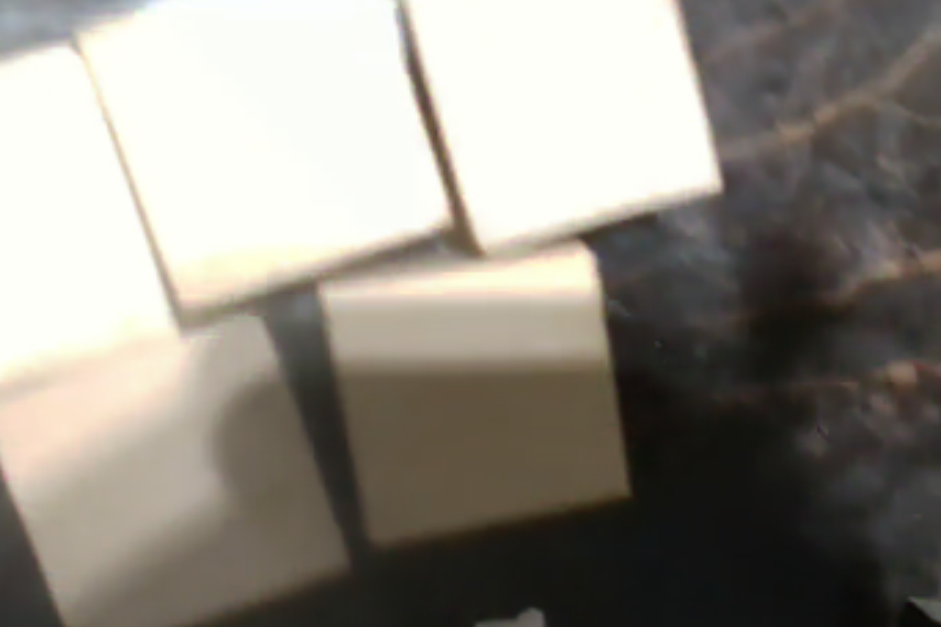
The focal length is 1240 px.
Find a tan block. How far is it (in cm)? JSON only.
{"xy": [466, 339], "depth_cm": 22.4}
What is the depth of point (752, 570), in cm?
29.2
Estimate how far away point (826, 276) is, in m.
0.286
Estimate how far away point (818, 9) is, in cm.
27.7
